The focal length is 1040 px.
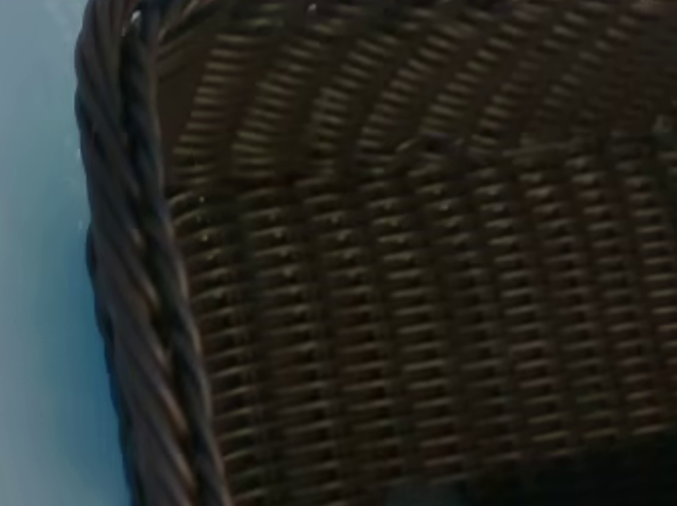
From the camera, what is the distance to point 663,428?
30.8 centimetres

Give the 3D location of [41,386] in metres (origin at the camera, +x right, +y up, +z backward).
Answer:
(-0.074, -0.033, -0.257)

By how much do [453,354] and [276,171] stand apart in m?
0.07

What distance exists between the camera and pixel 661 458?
12.01 inches

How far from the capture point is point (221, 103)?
24.3cm

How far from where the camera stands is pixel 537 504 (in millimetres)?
287

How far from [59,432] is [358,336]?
0.08 m

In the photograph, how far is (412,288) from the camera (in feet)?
0.93

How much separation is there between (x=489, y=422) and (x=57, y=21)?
0.16 meters

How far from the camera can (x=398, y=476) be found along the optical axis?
27.6 cm

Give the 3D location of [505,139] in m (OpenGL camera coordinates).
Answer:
(0.047, 0.032, -0.299)

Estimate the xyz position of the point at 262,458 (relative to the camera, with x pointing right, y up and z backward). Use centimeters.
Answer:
(-1.9, -5.2, -26.4)

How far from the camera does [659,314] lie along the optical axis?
314 millimetres

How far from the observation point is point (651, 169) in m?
0.32

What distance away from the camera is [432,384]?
0.926 ft

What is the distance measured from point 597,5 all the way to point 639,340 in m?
0.10

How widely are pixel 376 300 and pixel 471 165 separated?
5.0 centimetres

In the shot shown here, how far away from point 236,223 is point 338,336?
40 mm
